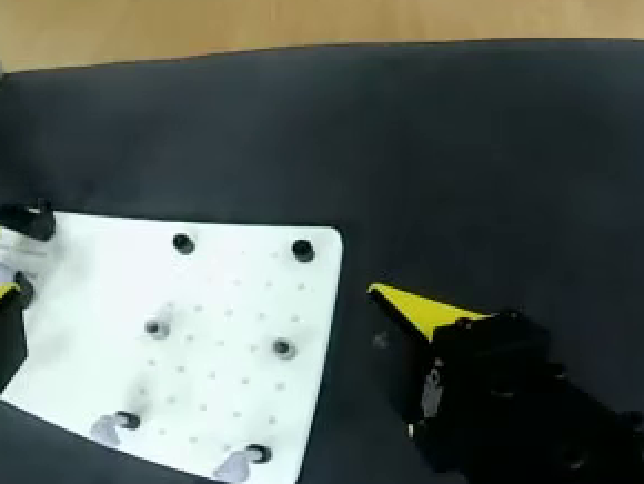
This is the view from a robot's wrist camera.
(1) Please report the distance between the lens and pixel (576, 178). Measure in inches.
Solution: approximately 10.9 in
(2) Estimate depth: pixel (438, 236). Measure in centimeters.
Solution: approximately 28.3 cm
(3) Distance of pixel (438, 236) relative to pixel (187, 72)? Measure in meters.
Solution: approximately 0.274 m
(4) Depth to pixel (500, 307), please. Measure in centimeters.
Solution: approximately 25.5 cm
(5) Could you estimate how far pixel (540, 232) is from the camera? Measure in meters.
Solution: approximately 0.269 m
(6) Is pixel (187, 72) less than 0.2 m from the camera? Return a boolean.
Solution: false
